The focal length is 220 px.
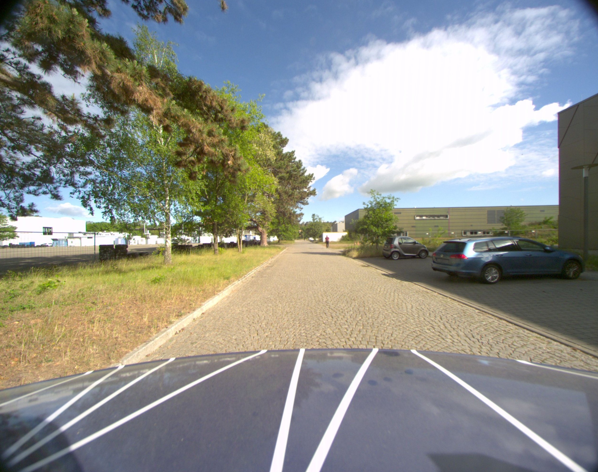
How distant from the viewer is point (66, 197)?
8.49 m

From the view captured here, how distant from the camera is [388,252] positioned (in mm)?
14429

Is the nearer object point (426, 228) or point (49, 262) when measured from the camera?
point (49, 262)

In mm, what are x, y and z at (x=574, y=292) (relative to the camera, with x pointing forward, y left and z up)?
(5787, -7621, -1569)

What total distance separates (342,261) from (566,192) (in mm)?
16647

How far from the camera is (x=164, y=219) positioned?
11026mm

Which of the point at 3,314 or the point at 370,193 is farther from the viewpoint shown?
the point at 370,193

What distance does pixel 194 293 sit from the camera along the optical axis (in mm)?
5776

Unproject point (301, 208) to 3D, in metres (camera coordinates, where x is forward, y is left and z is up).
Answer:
(31.04, -0.46, 3.85)

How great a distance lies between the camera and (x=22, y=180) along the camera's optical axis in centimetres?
703

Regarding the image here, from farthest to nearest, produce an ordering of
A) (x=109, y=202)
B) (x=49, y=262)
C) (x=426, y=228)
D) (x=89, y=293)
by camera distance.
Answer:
(x=426, y=228) → (x=49, y=262) → (x=109, y=202) → (x=89, y=293)

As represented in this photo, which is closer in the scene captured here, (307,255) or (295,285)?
(295,285)

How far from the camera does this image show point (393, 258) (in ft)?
46.3

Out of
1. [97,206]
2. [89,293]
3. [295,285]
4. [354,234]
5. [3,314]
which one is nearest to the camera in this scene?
[3,314]

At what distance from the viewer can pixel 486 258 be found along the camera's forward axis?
6.67 m

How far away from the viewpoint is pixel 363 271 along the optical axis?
10492 millimetres

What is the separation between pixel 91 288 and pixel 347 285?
7499 millimetres

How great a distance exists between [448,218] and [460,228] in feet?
16.9

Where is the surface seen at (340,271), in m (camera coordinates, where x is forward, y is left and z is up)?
(10.63, -2.06, -1.75)

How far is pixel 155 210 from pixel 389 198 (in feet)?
52.0

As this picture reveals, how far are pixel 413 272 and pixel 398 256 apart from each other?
4081 mm

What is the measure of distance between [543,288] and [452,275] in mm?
2420

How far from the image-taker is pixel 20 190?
715 cm
